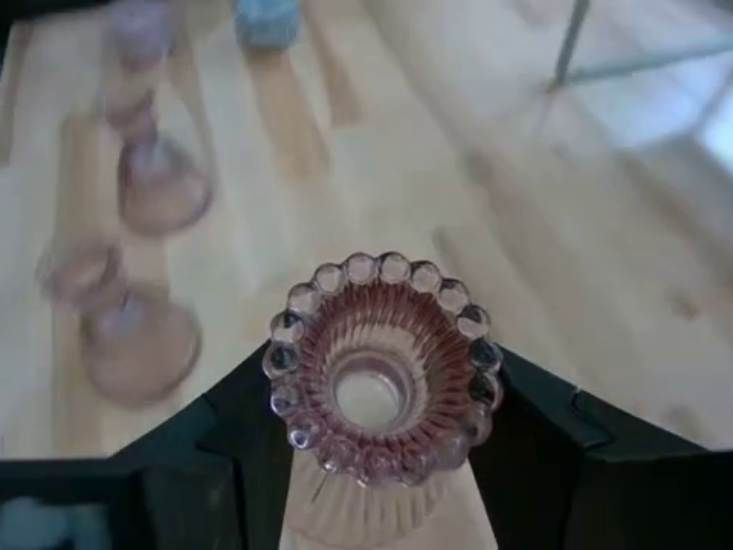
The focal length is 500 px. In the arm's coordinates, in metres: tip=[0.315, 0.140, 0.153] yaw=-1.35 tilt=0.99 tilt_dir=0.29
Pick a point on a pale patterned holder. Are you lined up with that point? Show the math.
Pale patterned holder: pixel (385, 358)
Spot straight below the gripper: (384, 357)
Error right in the picture ~ 0.000 m
Error up in the picture ~ -0.009 m
Picture right, in the arm's axes = (cos(yaw), sin(yaw)) = (cos(-1.35), sin(-1.35)) = (0.219, -0.976)
Picture up, in the arm's axes = (-sin(yaw), cos(yaw)) = (0.976, 0.219)
Move = error right * picture right + error up * picture up = 0.000 * (0.219, -0.976) + (-0.009) * (0.976, 0.219) = (-0.009, -0.002) m
New position = tip + move = (0.315, 0.140) + (-0.009, -0.002) = (0.306, 0.138) m
Distance to move = sqrt((-0.009)**2 + (-0.002)**2) = 0.009 m
Lined up (within 0.02 m)? 0.009 < 0.02, so yes
